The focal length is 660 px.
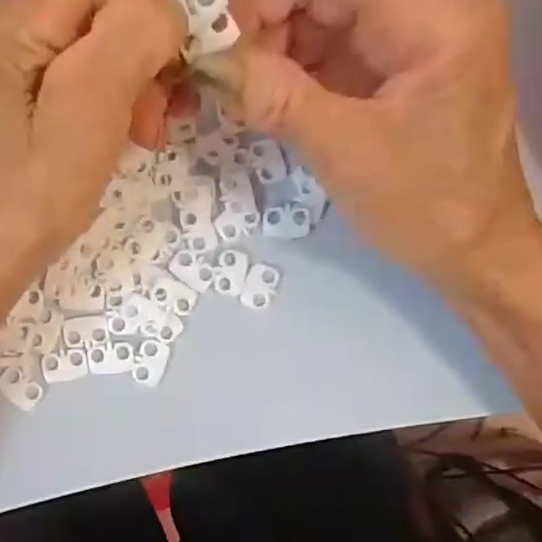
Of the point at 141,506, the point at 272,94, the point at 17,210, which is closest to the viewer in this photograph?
the point at 17,210

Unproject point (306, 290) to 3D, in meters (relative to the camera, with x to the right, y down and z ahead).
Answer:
(0.013, 0.009, 0.275)

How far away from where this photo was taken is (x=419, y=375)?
27.4 cm

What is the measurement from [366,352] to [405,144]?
0.309 ft

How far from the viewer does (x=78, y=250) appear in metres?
0.257

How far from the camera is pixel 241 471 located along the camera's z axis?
0.520 meters

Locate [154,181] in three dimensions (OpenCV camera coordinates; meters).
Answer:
(-0.048, -0.036, 0.270)

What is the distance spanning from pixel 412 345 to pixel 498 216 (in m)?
0.073

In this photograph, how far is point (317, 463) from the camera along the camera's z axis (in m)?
0.526

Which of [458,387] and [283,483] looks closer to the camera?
[458,387]

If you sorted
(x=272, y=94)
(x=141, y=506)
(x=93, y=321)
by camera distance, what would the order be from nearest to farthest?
(x=272, y=94) → (x=93, y=321) → (x=141, y=506)

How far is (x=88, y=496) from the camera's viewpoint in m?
0.461

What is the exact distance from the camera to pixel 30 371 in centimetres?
24.7

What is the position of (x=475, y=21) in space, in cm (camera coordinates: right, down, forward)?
(5.4, -6.8, 21.0)

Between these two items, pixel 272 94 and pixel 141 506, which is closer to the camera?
pixel 272 94

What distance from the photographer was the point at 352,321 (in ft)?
0.903

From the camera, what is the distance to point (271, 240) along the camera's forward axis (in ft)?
0.905

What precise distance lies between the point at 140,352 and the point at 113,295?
25 millimetres

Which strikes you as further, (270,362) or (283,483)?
(283,483)

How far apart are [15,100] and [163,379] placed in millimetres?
125

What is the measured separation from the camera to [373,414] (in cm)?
26.8

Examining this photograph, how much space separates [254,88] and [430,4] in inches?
2.05

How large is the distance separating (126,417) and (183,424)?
2.3 cm
